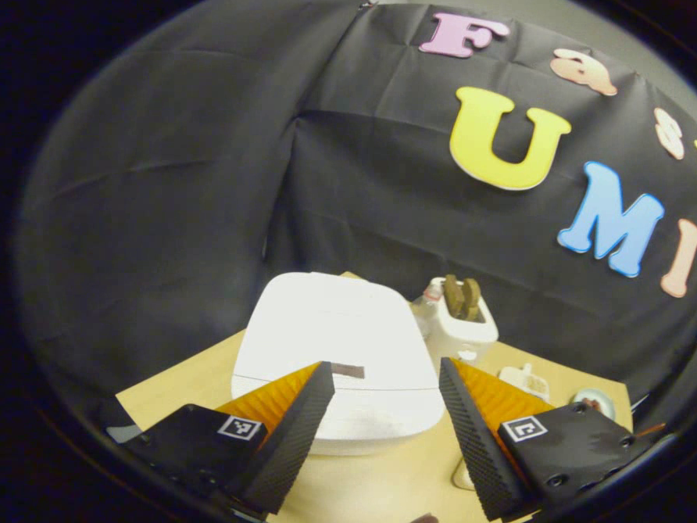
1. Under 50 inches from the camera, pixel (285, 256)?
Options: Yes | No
Yes
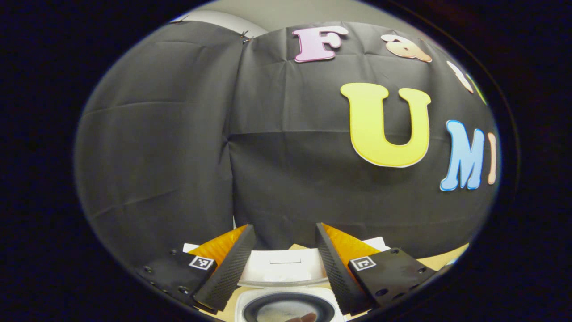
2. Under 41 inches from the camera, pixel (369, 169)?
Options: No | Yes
Yes
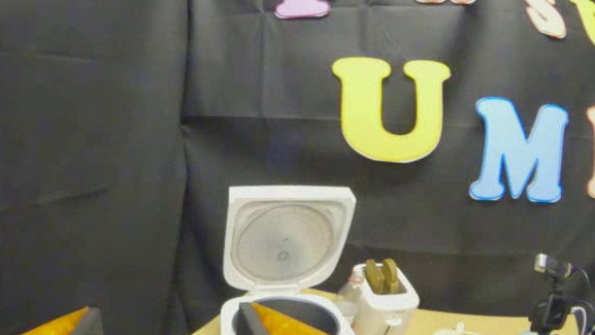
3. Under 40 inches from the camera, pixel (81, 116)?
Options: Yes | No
Yes
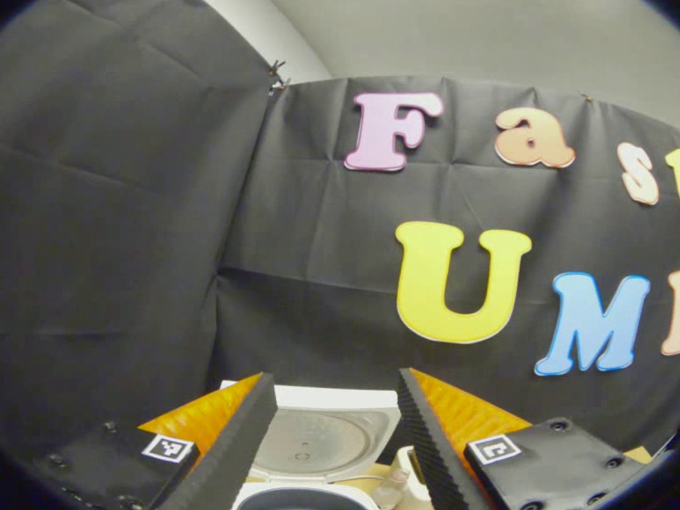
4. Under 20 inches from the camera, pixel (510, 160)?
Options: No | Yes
No
